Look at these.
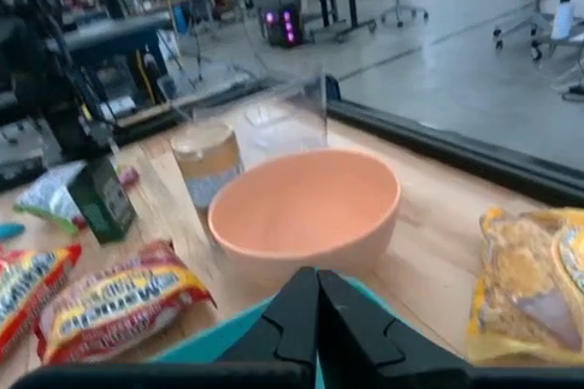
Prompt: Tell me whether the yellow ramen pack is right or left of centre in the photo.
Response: right

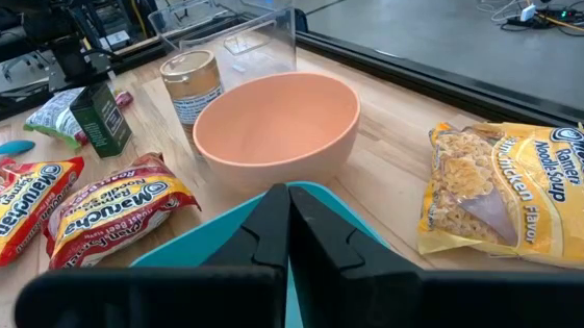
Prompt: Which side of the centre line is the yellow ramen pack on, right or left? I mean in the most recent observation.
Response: right

